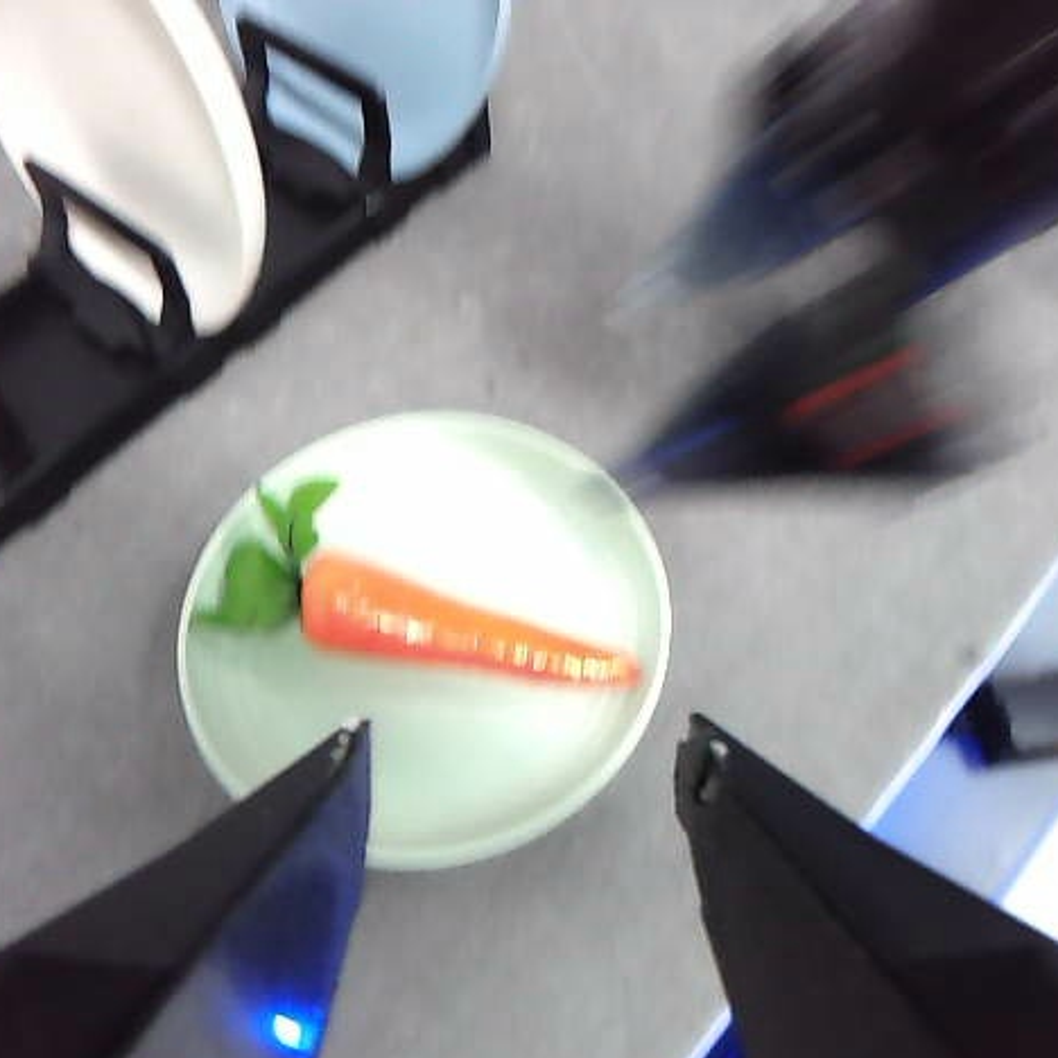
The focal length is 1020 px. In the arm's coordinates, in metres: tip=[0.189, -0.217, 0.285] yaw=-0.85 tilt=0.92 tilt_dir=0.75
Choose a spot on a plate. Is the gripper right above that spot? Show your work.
Plate: at (536, 521)
Where the gripper would land: (569, 1038)
Gap right in the picture: about -0.009 m
Gap up in the picture: about 0.210 m
Picture right, in the arm's axes = (cos(yaw), sin(yaw)) = (cos(-0.85), sin(-0.85)) = (0.660, -0.751)
Picture up, in the arm's axes = (-sin(yaw), cos(yaw)) = (0.751, 0.660)
Move = gap right * picture right + gap up * picture up = -0.009 * (0.660, -0.751) + 0.210 * (0.751, 0.660) = (0.152, 0.145) m
New position = tip + move = (0.189, -0.217) + (0.152, 0.145) = (0.341, -0.072) m
Length of the move = sqrt(0.152^2 + 0.145^2) = 0.210 m
Lined up (within 0.02 m)? 0.210 >= 0.02, so no
